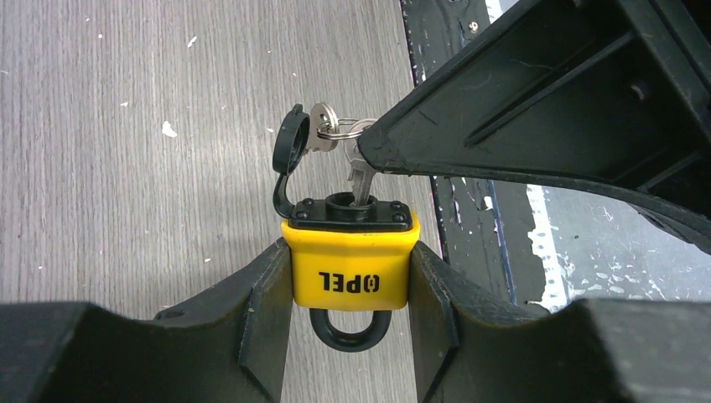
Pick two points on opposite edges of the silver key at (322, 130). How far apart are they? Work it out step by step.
True size ≈ 1.6 cm
Edges: (321, 150), (324, 104)
Apparent size = √((324 − 321)² + (150 − 104)²) = 46 px
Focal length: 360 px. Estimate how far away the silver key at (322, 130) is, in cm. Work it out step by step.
Depth = focal length × true size ÷ apparent size = 360 × 1.6 ÷ 46 = 12.5 cm
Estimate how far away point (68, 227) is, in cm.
19.0
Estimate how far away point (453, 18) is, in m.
0.350
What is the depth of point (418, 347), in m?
0.112
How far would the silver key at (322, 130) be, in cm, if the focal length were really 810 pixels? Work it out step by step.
Depth = focal length × true size ÷ apparent size = 810 × 1.6 ÷ 46 = 28.2 cm
